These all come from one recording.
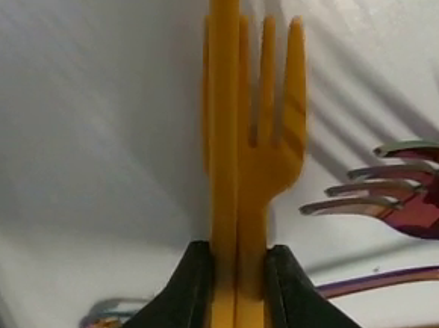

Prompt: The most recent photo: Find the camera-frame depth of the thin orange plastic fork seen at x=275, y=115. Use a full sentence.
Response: The thin orange plastic fork seen at x=275, y=115 sits about 124 mm away.

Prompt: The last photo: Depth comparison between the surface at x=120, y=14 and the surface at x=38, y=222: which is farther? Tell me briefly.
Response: Probably the surface at x=38, y=222.

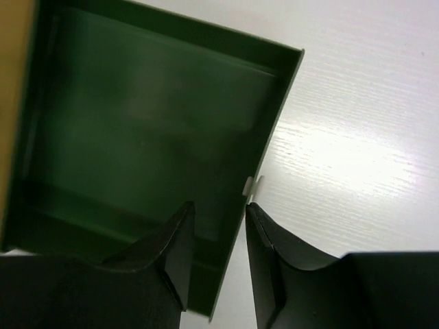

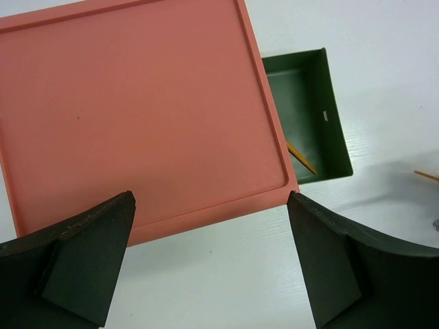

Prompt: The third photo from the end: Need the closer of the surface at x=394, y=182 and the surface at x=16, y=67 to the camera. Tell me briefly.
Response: The closer one is the surface at x=16, y=67.

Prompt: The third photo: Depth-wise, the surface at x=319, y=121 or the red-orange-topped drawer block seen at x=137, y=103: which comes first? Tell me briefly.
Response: That's the red-orange-topped drawer block seen at x=137, y=103.

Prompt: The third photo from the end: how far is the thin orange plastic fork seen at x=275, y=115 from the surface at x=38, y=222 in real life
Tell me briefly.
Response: Just about 62 mm.

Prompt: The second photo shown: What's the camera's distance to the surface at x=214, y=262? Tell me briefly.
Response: Roughly 237 mm.

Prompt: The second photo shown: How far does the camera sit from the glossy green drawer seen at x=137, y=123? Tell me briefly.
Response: Around 228 mm.

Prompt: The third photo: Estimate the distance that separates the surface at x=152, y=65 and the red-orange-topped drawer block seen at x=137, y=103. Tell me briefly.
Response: Close to 31 mm.

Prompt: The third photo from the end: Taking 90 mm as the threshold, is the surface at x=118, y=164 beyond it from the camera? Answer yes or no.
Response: yes

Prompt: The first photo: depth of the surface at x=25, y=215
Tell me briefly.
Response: Depth: 141 mm.

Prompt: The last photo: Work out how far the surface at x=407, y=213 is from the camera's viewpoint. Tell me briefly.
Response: Depth: 428 mm.

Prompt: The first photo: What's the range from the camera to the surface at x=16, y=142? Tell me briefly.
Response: I'd estimate 127 mm.

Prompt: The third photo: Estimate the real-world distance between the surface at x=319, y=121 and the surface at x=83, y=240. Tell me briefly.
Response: The distance is about 393 mm.

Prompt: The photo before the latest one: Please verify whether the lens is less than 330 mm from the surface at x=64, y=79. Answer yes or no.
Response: yes

